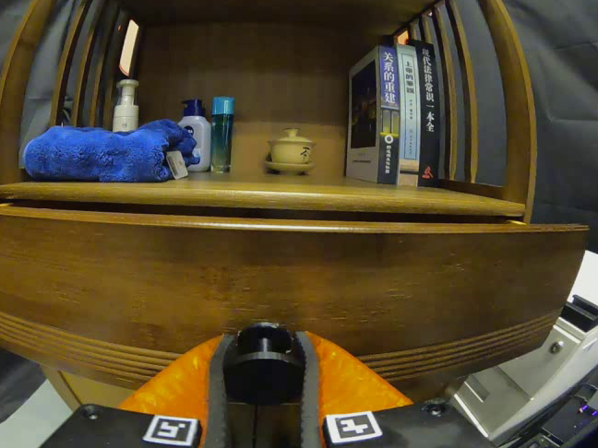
<question>Give the depth of the spot at (209, 106) relative to the camera. In meters, please.</question>
<answer>0.547 m</answer>
<question>Give the depth of the countertop at (257, 194) relative to the camera. In meters, please.</question>
<answer>0.233 m</answer>
<question>Give the depth of the spot at (401, 121) relative to the camera. In meters, please.</question>
<answer>0.408 m</answer>
<question>Give the depth of the spot at (263, 169) relative to the camera. In meters, please.</question>
<answer>0.590 m</answer>
<question>Give the depth of the spot at (401, 269) relative to the camera. In meters, please.</question>
<answer>0.163 m</answer>
<question>Give the depth of the spot at (65, 159) relative to the camera. In meters, please.</question>
<answer>0.230 m</answer>
<question>Distance of the spot at (236, 300) from the lens, in meters?</question>
<answer>0.153 m</answer>
<question>Estimate depth: the spot at (463, 72). In meters, please.</question>
<answer>0.331 m</answer>
